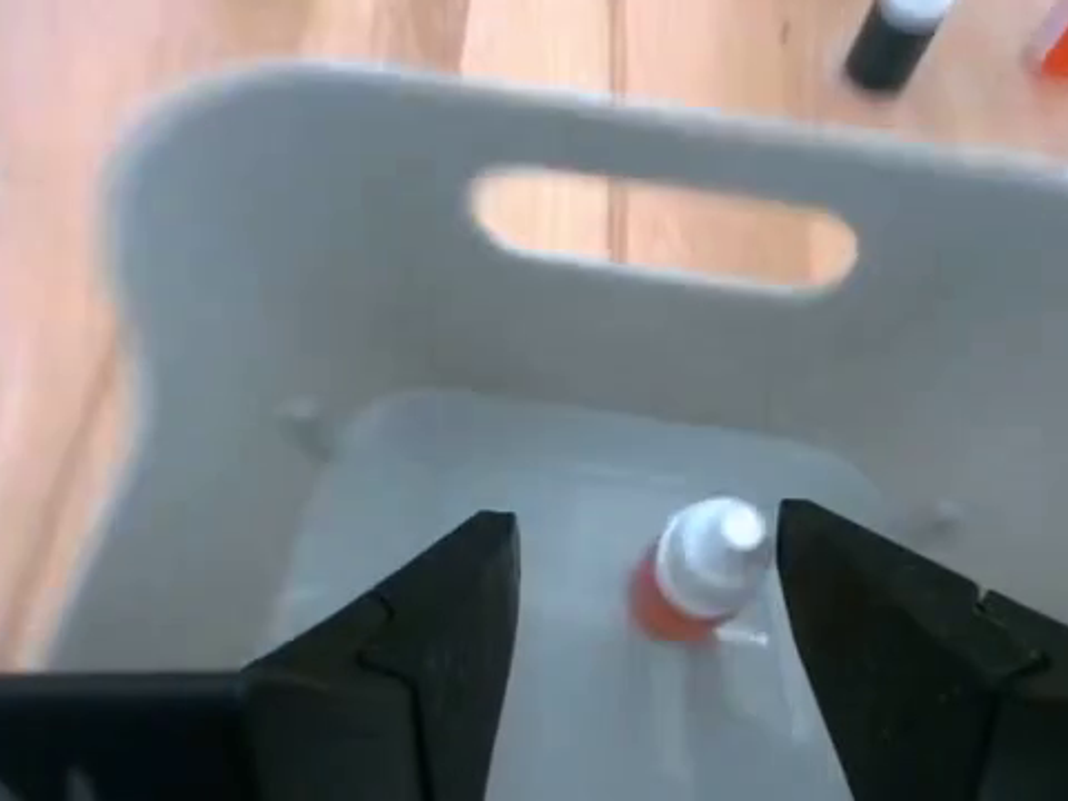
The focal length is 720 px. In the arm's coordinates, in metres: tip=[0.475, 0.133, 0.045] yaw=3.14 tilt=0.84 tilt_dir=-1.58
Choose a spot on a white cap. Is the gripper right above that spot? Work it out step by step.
White cap: at (695, 575)
Where the gripper would land: (648, 538)
Offset right in the picture ≈ 0.006 m
Offset up in the picture ≈ -0.007 m
Picture right, in the arm's axes = (cos(yaw), sin(yaw)) = (cos(3.14), sin(3.14)) = (-1.000, 0.002)
Picture up, in the arm's axes = (-sin(yaw), cos(yaw)) = (-0.002, -1.000)
Move = offset right · picture right + offset up · picture up = 0.006 · (-1.000, 0.002) + (-0.007) · (-0.002, -1.000) = (-0.006, 0.007) m
Target = tip + move = (0.475, 0.133) + (-0.006, 0.007) = (0.469, 0.140) m
Length of the move = √((-0.006)² + 0.007²) = 0.009 m
Lined up (within 0.02 m)? 0.009 < 0.02, so yes
